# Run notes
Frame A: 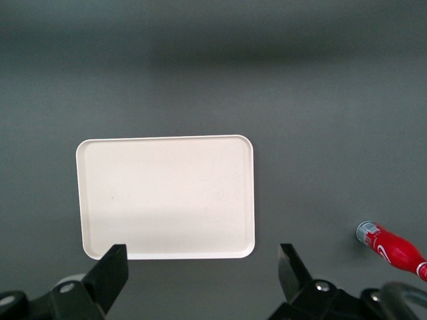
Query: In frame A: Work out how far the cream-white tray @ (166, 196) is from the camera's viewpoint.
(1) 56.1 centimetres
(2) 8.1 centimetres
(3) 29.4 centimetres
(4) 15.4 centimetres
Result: 1
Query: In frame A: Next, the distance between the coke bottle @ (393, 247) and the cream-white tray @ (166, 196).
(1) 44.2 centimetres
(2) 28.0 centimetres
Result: 1
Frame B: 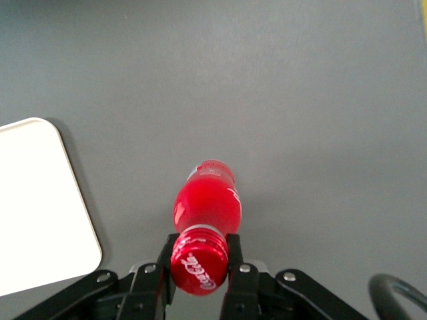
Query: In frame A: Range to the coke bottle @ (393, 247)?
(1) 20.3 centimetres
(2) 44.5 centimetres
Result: 2
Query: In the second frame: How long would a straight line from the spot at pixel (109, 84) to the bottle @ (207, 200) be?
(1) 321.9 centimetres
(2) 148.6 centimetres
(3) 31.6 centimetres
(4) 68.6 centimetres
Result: 3
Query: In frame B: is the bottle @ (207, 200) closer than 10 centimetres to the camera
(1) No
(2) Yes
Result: 1
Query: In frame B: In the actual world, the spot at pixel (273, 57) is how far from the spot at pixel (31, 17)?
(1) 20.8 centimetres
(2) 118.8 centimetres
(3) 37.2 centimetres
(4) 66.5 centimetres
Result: 3
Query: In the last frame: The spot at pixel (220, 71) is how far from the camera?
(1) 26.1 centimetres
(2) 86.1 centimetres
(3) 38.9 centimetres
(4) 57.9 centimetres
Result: 3
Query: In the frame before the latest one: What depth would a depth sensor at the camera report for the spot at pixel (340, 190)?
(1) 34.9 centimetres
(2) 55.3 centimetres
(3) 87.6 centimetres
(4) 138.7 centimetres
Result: 2
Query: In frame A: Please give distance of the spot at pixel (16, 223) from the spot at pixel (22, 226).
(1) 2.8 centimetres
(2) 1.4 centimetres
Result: 2
